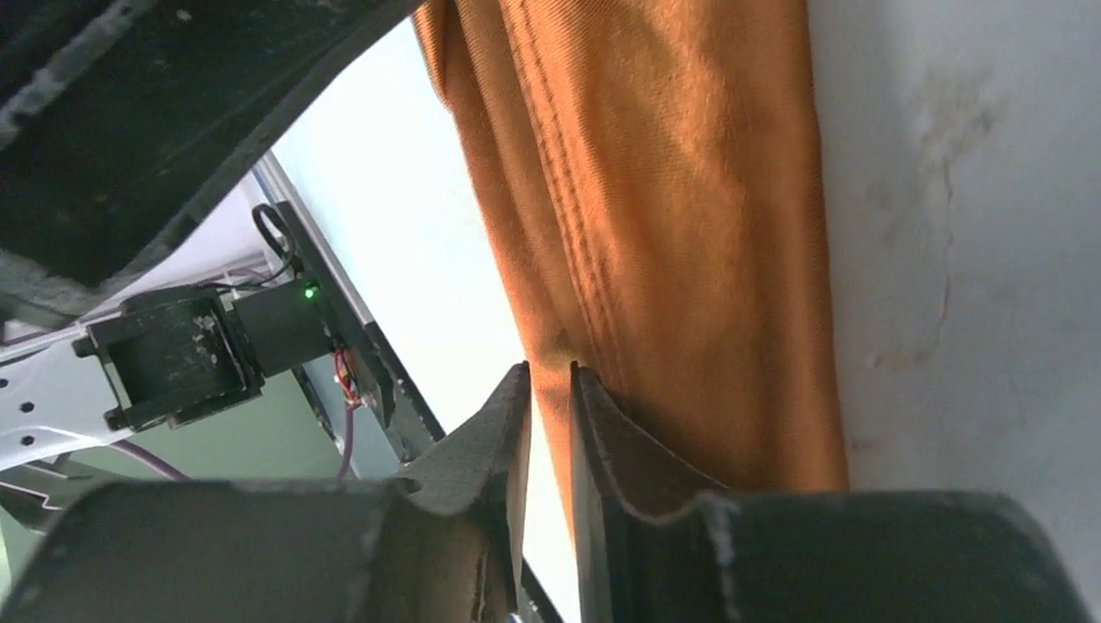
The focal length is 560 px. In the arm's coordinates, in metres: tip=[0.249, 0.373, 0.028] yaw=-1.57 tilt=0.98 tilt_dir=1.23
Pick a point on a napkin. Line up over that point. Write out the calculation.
Napkin: pixel (675, 195)
Going straight down, the gripper lands at: (555, 372)
Gap right in the picture ~ 0.030 m
Gap up in the picture ~ 0.061 m
Picture right, in the arm's axes = (cos(yaw), sin(yaw)) = (cos(-1.57), sin(-1.57)) = (0.001, -1.000)
Picture up, in the arm's axes = (-sin(yaw), cos(yaw)) = (1.000, 0.001)
Move = gap right * picture right + gap up * picture up = 0.030 * (0.001, -1.000) + 0.061 * (1.000, 0.001) = (0.061, -0.030) m
New position = tip + move = (0.249, 0.373) + (0.061, -0.030) = (0.310, 0.343) m
Distance to move = sqrt(0.061**2 + (-0.030)**2) = 0.068 m
Already lined up (within 0.02 m)? 0.068 >= 0.02, so no
